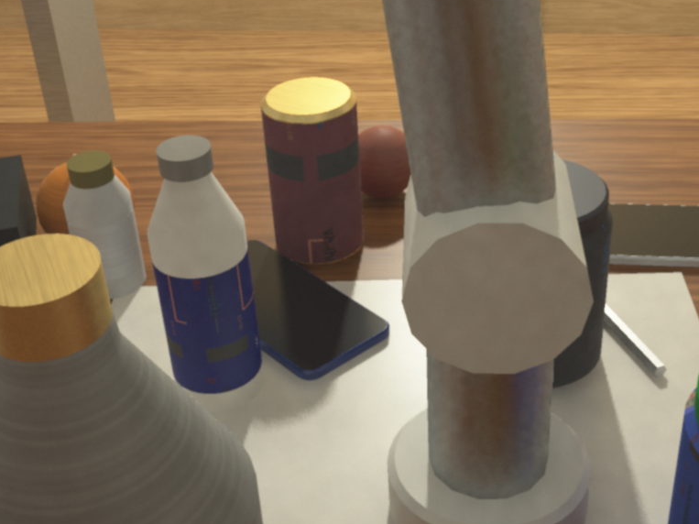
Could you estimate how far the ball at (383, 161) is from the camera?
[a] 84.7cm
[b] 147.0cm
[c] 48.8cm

a

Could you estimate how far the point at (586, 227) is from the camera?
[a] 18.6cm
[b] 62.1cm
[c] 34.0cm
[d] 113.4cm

b

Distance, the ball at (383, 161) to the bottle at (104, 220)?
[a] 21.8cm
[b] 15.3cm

a

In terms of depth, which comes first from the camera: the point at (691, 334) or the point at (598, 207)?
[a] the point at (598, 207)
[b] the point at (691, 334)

a

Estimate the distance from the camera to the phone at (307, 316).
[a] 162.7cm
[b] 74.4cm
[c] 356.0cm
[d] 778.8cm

b

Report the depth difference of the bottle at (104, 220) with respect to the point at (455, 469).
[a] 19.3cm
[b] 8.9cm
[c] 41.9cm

a

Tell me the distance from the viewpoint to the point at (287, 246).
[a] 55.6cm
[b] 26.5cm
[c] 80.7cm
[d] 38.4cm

c

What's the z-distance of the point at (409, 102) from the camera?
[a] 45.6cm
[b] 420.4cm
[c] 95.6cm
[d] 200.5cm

a

